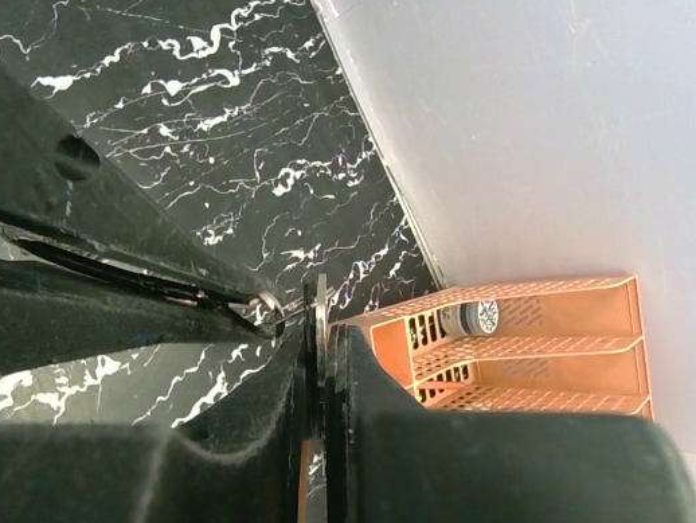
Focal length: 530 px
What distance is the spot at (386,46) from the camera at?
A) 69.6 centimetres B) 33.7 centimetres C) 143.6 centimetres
A) 69.6 centimetres

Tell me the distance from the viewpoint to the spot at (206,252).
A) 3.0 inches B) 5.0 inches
B) 5.0 inches

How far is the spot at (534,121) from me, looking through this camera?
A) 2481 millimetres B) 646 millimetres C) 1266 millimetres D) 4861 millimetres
B) 646 millimetres

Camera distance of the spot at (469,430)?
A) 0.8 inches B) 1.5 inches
B) 1.5 inches

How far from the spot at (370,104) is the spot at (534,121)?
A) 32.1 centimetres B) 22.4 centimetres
B) 22.4 centimetres

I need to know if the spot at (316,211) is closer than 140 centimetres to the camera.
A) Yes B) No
A) Yes

